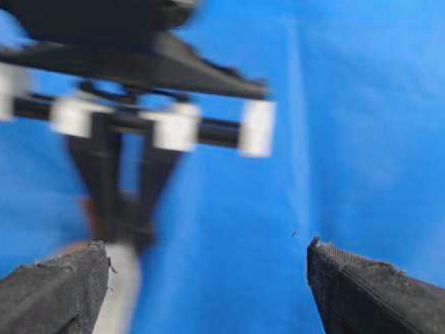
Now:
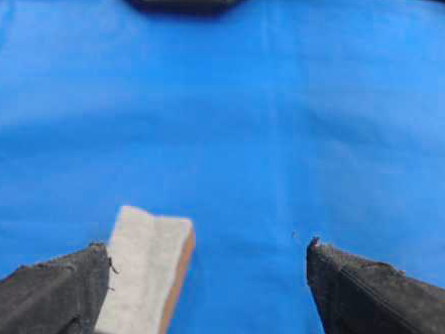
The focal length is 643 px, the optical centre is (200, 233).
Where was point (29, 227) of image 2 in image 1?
[5, 195]
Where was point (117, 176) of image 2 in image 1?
hidden
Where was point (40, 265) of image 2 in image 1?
on the gripper
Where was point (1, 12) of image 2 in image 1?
out of view
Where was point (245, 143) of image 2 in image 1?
hidden
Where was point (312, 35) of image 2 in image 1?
out of view
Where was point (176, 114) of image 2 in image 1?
hidden
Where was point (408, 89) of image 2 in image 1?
out of view
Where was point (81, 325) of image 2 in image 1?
on the gripper
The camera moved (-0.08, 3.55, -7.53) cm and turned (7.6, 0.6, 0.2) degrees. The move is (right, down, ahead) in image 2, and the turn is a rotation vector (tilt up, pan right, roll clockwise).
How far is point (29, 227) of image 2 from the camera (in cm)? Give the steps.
Same point in image 1: (5, 195)
Lens distortion: small
Without the rotation = (5, 195) rotated by (-7.6, -0.6, -0.2) degrees = (-3, 281)
Shift in y = 281 − 227 = 54 px
Pixels from centre = 281 − 233 = 48 px
Depth = (focal length × move down − pixels from centre × move ahead) / shift = (643 × 3.55 − 48 × (-7.53)) / 54 = (2282.65 − (-361.44)) / 54 = 2644.09 / 54 = 49.0 cm
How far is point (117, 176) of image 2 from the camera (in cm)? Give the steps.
Same point in image 1: hidden, so can't triangulate
Depth ≈ 52.6 cm
